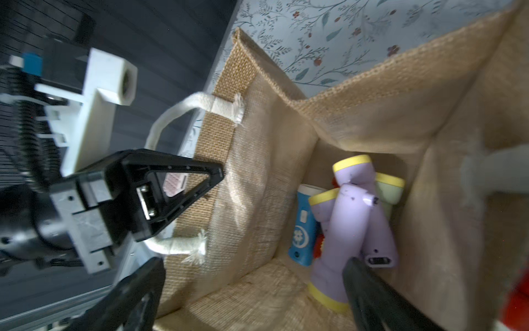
<question>What is the separation between the fingertips and the bag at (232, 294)?
A: 0.161 meters
B: 0.113 meters
C: 0.080 meters</question>
<answer>A</answer>
